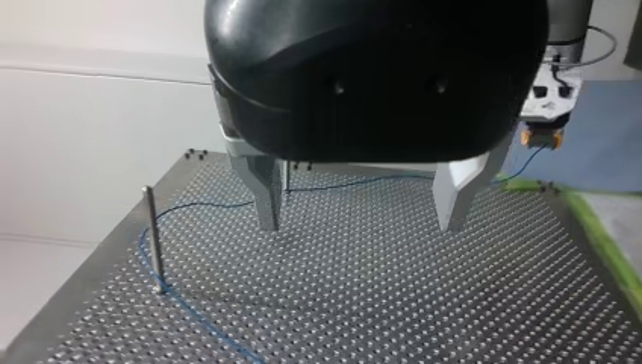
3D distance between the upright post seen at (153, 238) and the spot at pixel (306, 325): 22.2 cm
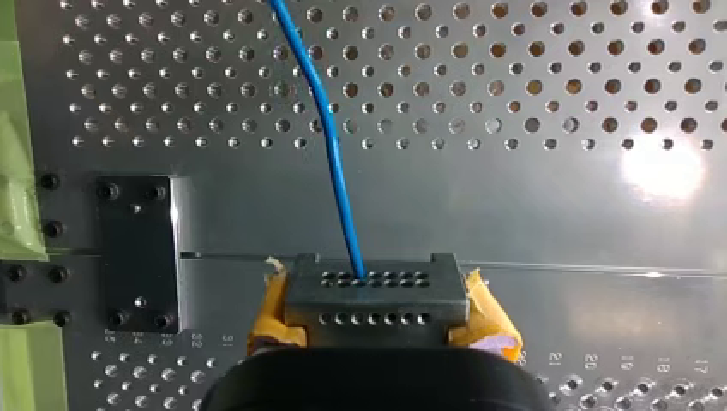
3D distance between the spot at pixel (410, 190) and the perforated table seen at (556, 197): 8.1 cm
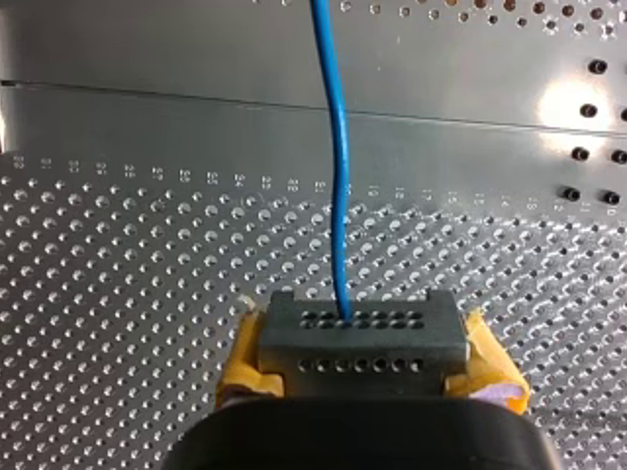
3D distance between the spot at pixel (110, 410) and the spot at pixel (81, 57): 28.3 cm
